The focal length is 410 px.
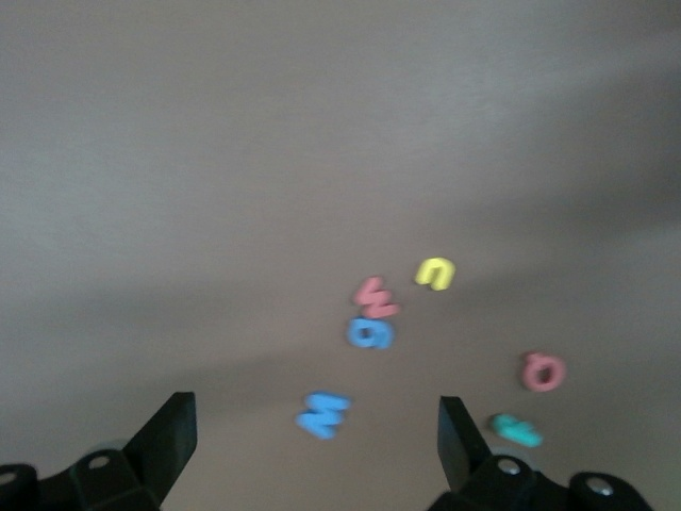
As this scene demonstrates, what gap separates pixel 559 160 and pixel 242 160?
0.255 meters

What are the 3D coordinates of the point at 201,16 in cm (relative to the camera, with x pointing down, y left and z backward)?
(-17.8, 10.4, -29.9)

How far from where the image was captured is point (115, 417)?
341 millimetres

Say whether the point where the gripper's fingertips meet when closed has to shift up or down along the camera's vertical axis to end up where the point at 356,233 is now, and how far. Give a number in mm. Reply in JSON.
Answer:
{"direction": "up", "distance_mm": 83}

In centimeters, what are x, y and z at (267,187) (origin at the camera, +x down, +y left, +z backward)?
(-5.6, 5.9, -32.1)

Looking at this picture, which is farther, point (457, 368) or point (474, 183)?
point (457, 368)

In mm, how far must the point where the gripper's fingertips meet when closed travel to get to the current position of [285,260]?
182

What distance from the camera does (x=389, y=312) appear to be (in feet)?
1.107

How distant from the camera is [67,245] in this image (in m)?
0.317

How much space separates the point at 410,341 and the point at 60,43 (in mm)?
349

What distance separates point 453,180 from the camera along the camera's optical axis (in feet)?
1.085

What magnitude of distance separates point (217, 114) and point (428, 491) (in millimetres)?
368

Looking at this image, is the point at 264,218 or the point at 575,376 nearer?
the point at 264,218

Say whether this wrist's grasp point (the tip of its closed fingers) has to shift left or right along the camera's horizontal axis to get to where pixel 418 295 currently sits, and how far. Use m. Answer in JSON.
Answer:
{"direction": "right", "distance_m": 0.073}

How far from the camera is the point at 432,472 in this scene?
369 mm

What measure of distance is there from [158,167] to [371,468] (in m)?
0.309

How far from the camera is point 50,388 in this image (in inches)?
13.13

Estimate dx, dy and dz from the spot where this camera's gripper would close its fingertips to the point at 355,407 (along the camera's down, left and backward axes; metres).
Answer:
(0.064, -0.021, -0.190)

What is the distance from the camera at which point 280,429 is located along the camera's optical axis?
13.87 inches

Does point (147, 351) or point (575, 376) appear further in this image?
point (575, 376)

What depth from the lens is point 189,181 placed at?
0.316 meters

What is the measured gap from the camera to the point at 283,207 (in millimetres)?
324

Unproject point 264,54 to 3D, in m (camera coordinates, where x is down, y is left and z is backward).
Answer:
(-0.153, 0.059, -0.306)

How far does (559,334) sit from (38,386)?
438 mm

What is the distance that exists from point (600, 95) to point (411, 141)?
0.158 meters
